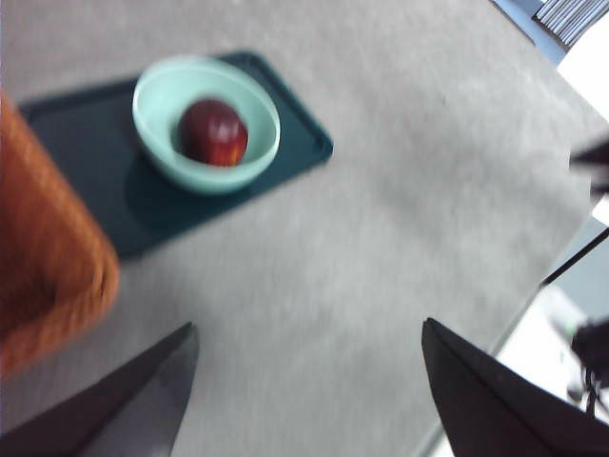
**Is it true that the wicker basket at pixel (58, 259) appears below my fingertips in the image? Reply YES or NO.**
NO

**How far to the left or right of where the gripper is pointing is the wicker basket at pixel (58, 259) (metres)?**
0.166 metres to the left

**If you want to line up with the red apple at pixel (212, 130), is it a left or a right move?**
Left

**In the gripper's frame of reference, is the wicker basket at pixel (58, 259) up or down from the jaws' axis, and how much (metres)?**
0.047 metres down

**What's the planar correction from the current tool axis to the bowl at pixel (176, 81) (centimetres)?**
12.3 centimetres to the left; 5.9 centimetres up

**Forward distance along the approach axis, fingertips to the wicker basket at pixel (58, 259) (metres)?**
0.154 metres

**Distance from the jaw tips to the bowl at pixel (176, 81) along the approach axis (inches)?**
12.1 inches

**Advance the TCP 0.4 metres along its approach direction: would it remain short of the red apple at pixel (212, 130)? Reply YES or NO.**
NO

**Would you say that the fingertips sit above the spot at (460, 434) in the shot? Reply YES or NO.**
YES

